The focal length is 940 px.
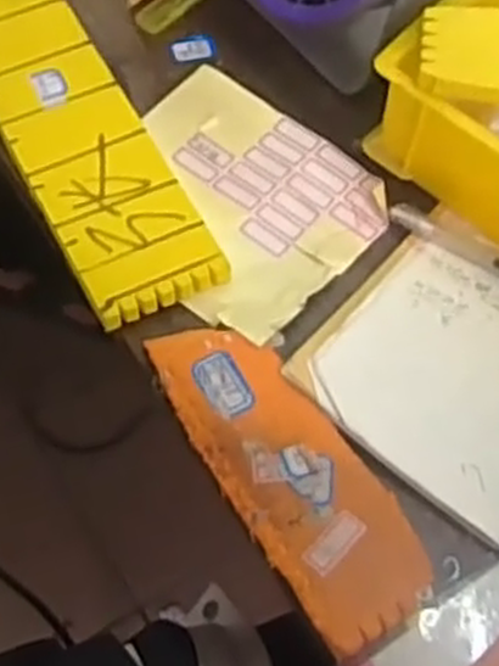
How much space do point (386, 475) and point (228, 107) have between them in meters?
0.265

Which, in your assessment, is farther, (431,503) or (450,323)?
(450,323)

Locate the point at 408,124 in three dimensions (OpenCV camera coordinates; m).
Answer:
(0.092, -0.121, 0.555)

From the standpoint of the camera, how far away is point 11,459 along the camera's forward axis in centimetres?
119.2

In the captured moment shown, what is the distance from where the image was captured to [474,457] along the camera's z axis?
19.68 inches

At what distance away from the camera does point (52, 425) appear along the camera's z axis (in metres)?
1.198

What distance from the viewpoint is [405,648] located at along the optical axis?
17.84 inches

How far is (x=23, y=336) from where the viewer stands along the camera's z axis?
120.6 cm

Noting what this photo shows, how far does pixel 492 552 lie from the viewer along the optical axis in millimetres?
481

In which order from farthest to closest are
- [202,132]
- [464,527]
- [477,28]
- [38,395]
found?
[38,395] > [202,132] > [477,28] > [464,527]

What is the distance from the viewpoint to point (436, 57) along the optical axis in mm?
528

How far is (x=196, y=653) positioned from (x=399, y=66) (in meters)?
0.361

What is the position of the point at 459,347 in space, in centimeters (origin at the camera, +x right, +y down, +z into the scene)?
(11.8, 0.8, 53.1)

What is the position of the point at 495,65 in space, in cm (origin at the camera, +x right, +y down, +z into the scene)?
(13.5, -14.7, 52.6)

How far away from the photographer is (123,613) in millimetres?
1140

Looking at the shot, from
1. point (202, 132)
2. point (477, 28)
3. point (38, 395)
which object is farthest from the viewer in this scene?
point (38, 395)

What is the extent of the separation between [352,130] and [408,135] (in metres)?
0.060

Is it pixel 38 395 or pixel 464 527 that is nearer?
pixel 464 527

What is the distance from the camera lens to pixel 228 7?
0.665 metres

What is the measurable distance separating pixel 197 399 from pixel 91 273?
0.098 meters

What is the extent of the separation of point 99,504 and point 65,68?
69.1 cm

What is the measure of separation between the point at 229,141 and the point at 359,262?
11.9 centimetres
